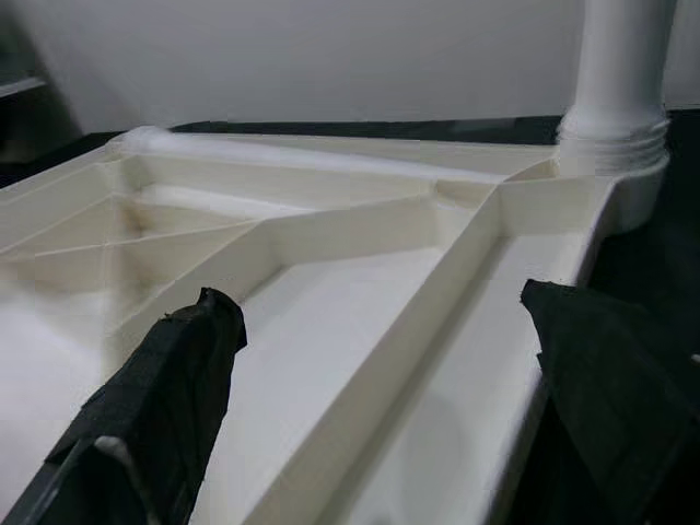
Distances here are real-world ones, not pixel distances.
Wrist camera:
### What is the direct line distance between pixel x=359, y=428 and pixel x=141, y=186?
~0.427 m

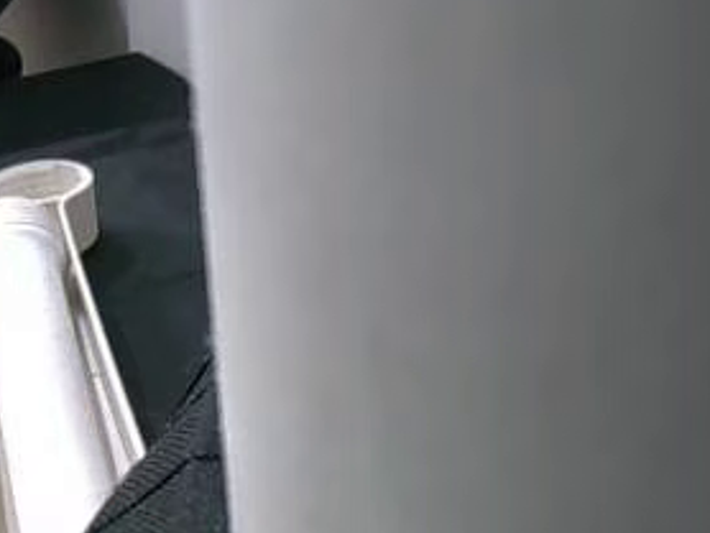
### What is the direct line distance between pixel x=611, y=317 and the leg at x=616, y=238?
~0.004 m

